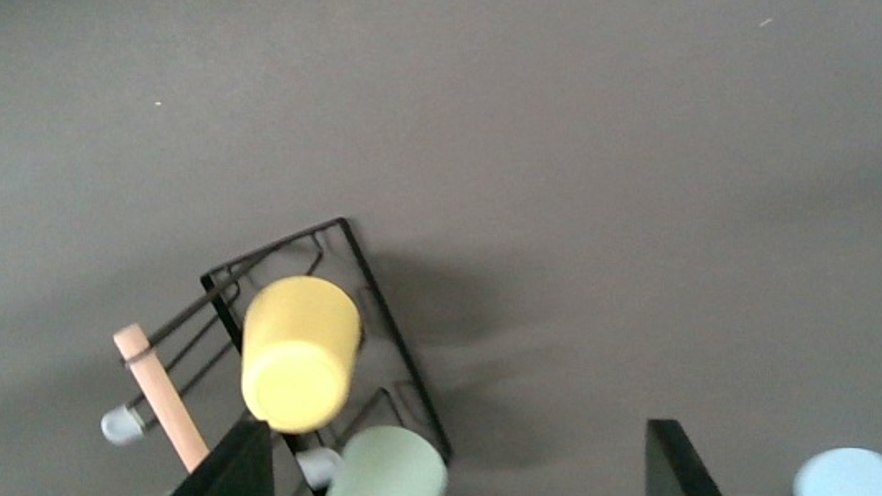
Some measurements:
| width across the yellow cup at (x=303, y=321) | 2.6 in. |
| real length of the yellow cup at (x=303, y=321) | 4.0 in. |
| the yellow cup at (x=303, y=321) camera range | 15.0 in. |
